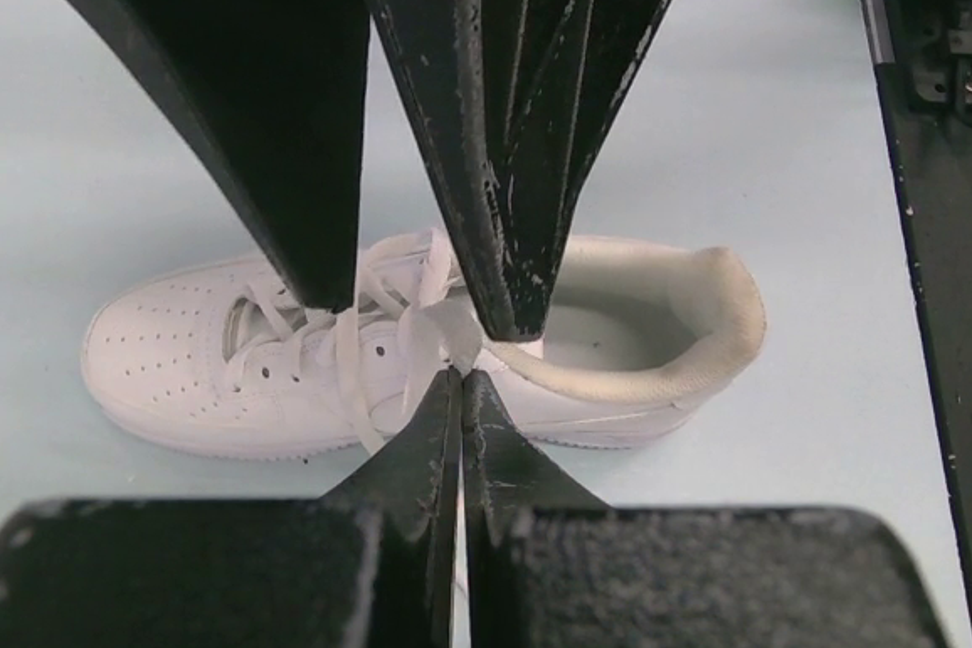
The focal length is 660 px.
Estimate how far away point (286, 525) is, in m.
0.034
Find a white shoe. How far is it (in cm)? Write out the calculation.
Pixel: (207, 362)
Edge pixels: (82, 354), (764, 331)
Size in the image = √((764 − 82)² + (354 − 331)²) = 682 px
Real size ≈ 26.9 cm
Distance from the camera = focal length × real size ÷ size in the image = 660 × 26.9 ÷ 682 = 26.0 cm
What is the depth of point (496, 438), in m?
0.105
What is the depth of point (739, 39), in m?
0.398
